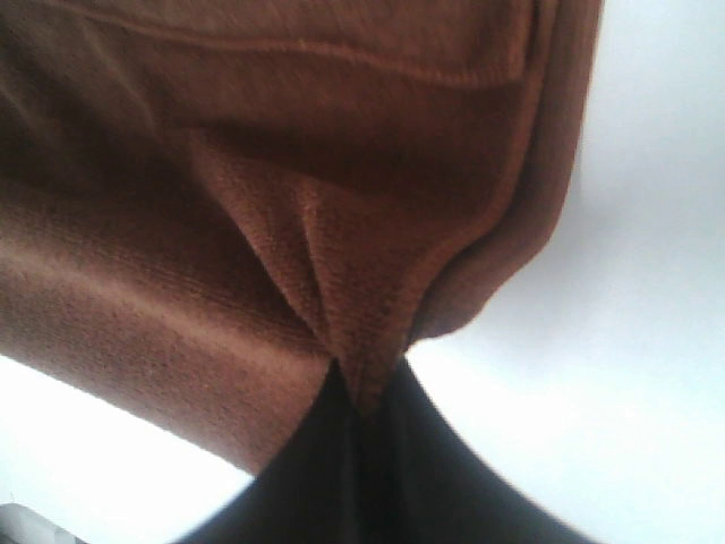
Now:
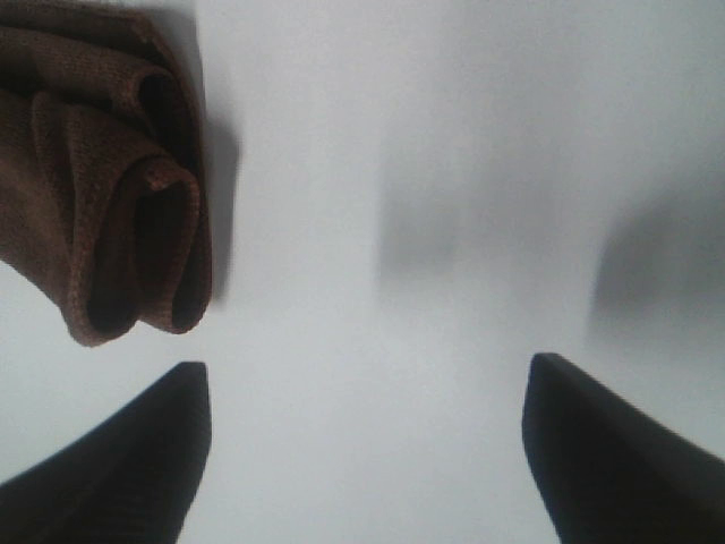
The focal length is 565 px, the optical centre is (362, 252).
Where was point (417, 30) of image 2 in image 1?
out of view
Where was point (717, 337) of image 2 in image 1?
out of view
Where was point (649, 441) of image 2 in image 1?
on the gripper
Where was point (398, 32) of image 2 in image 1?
out of view
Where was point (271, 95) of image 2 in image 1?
out of view
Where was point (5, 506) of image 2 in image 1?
on the gripper
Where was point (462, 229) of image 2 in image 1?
out of view
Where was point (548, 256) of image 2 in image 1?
out of view
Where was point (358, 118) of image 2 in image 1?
out of view
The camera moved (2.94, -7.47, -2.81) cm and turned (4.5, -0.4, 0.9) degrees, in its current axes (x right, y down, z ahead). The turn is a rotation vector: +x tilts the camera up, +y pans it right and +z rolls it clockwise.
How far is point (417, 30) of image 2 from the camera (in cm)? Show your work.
Same point in image 1: out of view, so can't triangulate
Depth: about 14.8 cm
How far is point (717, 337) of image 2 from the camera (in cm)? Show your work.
Same point in image 1: out of view, so can't triangulate
Depth: about 14.1 cm
